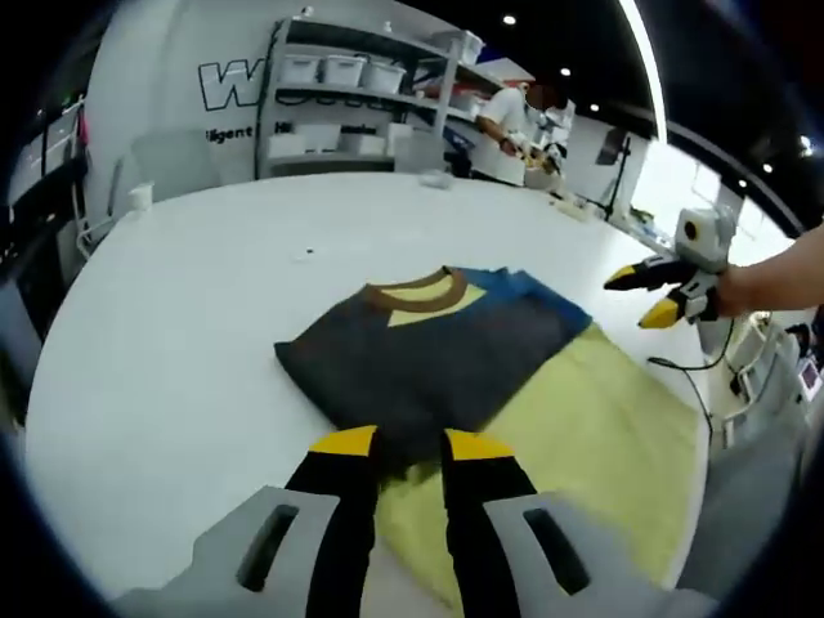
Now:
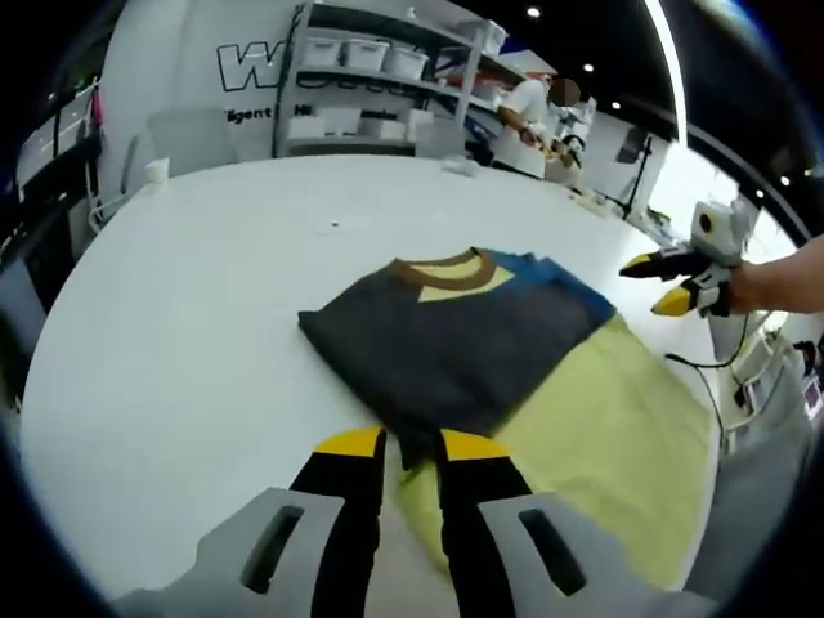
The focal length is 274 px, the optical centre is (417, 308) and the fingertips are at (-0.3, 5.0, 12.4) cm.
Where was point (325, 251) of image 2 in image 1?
[299, 279]
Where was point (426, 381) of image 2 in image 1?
[395, 403]
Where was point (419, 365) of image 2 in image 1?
[388, 388]
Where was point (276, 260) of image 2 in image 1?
[253, 290]
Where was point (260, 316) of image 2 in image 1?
[240, 346]
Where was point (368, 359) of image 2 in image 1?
[340, 384]
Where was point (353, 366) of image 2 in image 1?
[327, 393]
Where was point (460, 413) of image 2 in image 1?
[428, 432]
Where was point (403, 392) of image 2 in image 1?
[373, 415]
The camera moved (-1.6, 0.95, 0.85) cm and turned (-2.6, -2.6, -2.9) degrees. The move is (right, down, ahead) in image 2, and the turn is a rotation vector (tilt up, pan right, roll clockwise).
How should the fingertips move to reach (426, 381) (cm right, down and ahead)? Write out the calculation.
In image 1: (395, 403)
Lens distortion: too large to triangulate
Estimated depth ~ 17.7 cm
Right of the camera = (x - centre x) * depth / focal length = (426 - 417) * 17.7 / 274 = 0.6 cm
Down from the camera = (y - centre y) * depth / focal length = (381 - 308) * 17.7 / 274 = 4.7 cm
Offset = (right, down, depth) - fingertips = (0.6, 4.7, 17.7) - (-0.3, 5.0, 12.4) = (0.9, -0.3, 5.3) cm
Between the fingers? no
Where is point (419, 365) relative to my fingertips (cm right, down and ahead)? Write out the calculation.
In image 1: (388, 388)
Lens distortion: small
Without the rotation = (388, 388) rotated by (2.6, 2.6, 2.9) degrees = (397, 373)
Shift in x = 397 - 419 = -22 px
Pixels from centre = 397 - 417 = -20 px
Depth = (focal length * move right - pixels from centre * move ahead) / shift = (274 * (-1.6) - (-20) * 0.85) / (-22) = (-438.4 - (-17)) / (-22) = -421.4 / (-22) = 19.2 cm
Right of the camera = (x - centre x) * depth / focal length = (419 - 417) * 19.2 / 274 = 0.1 cm
Down from the camera = (y - centre y) * depth / focal length = (365 - 308) * 19.2 / 274 = 4.0 cm
Offset = (right, down, depth) - fingertips = (0.1, 4.0, 19.2) - (-0.3, 5.0, 12.4) = (0.4, -1.0, 6.8) cm
Between the fingers? no
